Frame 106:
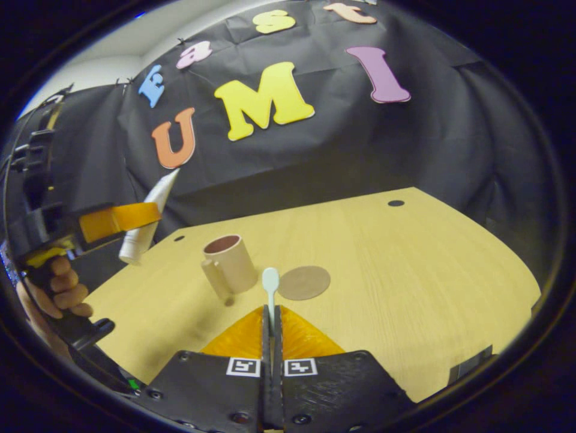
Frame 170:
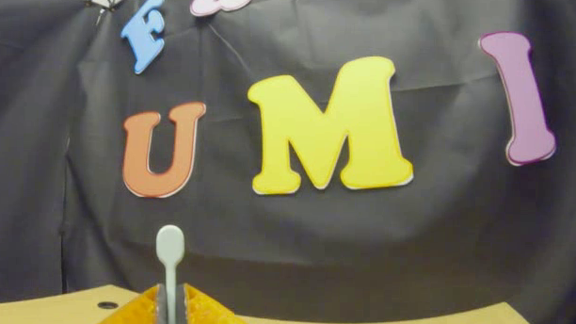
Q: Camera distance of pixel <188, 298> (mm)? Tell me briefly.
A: Somewhere near 125 mm.
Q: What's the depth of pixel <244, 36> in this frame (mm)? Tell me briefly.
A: About 787 mm from the camera.
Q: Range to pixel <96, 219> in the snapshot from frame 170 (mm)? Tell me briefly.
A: 878 mm from the camera.
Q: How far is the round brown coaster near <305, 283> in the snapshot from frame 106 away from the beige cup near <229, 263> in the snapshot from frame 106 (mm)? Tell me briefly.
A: Estimated: 128 mm.
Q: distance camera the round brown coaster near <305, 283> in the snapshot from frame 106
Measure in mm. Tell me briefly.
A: Approximately 299 mm.
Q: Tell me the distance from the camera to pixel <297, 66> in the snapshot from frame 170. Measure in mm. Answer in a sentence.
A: It's 708 mm away.
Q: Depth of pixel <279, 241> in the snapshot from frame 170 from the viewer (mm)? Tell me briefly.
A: Somewhere near 653 mm.
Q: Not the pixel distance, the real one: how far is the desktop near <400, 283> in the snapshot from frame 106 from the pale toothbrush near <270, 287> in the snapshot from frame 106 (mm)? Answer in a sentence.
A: That's roughly 211 mm.
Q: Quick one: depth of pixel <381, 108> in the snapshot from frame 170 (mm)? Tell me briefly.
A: Looks like 614 mm.
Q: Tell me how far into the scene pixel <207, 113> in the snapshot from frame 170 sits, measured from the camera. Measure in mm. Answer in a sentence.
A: The camera is 797 mm from pixel <207, 113> in the snapshot from frame 170.
